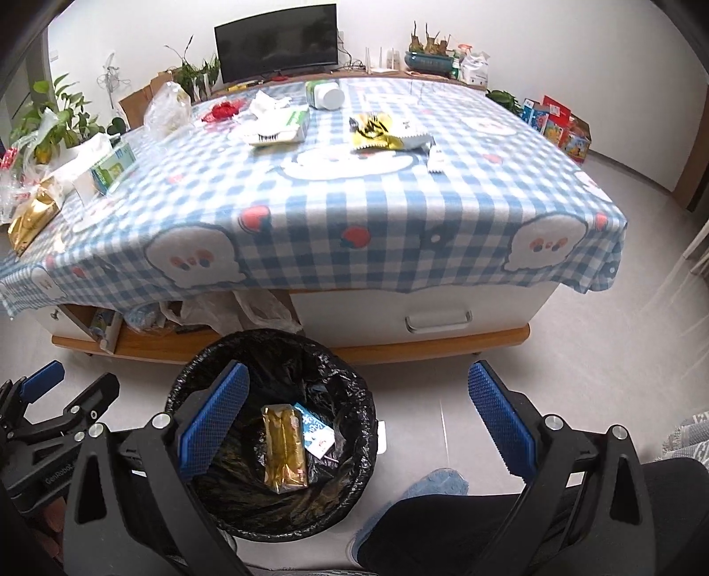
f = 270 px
Give me the depth of pixel (327,498). (in meters) Answer in a sentence.
It's 0.29 m away.

What distance separates pixel (542,252) from pixel (396,398), in meters? Answer in a sentence.
I get 0.43 m.

quick q: pixel (396,398) under 0.3 m from the cam?
No

